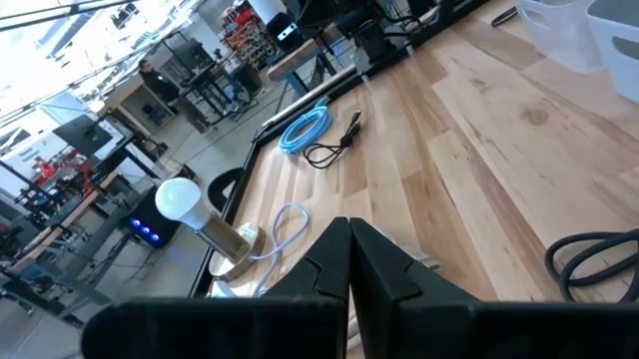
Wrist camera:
**Question:** Output the position of the white bulb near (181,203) relative to the camera: x, y, z in m, axes x right, y down, z forward.
**Answer:** (-0.186, 0.029, 0.427)

